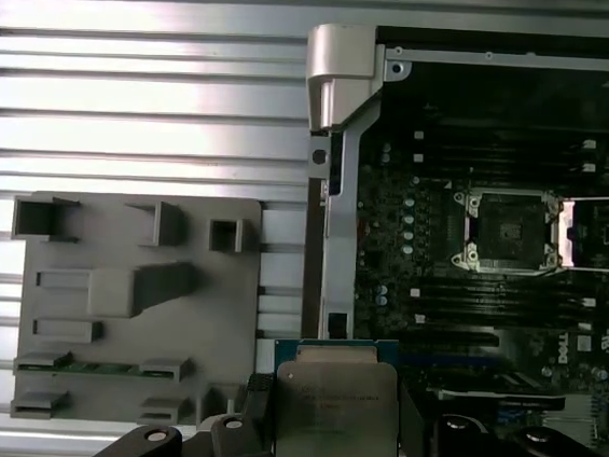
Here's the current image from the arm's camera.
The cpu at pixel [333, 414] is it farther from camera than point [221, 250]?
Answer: no
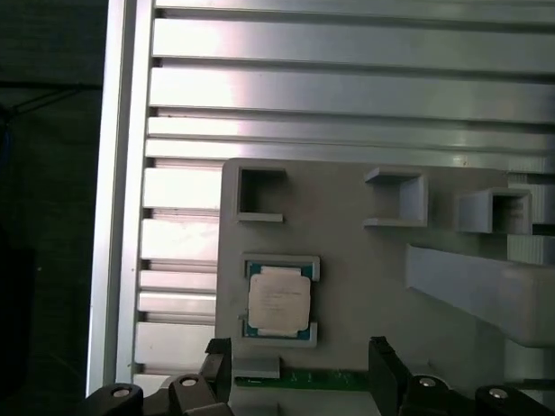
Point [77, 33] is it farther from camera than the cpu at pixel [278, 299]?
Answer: yes
